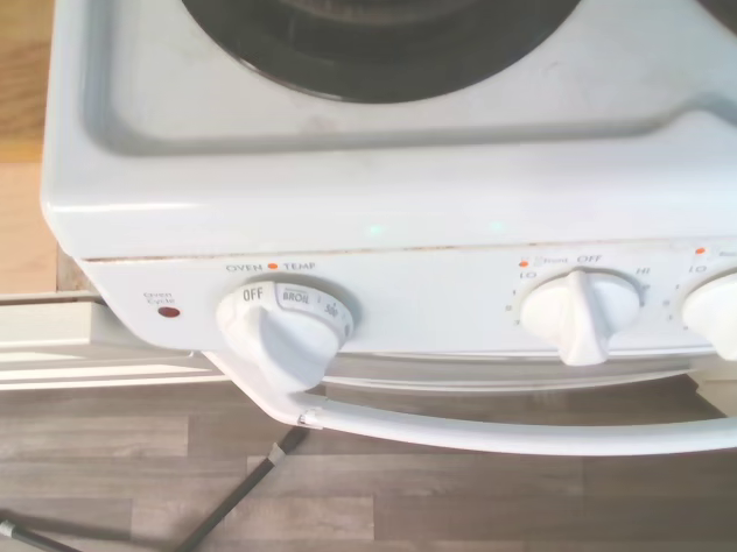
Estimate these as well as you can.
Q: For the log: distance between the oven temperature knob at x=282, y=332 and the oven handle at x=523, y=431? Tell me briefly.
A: Looks like 16.6 centimeters.
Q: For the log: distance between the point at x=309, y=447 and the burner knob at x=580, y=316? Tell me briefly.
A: Looks like 94.1 centimeters.
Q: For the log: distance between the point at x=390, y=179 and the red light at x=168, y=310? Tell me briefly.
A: Looks like 12.6 centimeters.
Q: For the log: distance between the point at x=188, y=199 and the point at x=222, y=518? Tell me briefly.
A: Looks like 99.8 centimeters.
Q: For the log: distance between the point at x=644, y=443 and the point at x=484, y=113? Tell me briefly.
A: Looks like 21.5 centimeters.
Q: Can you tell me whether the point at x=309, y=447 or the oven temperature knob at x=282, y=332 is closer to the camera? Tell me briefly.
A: Looks like the oven temperature knob at x=282, y=332.
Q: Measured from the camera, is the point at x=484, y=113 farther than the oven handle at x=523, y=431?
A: No.
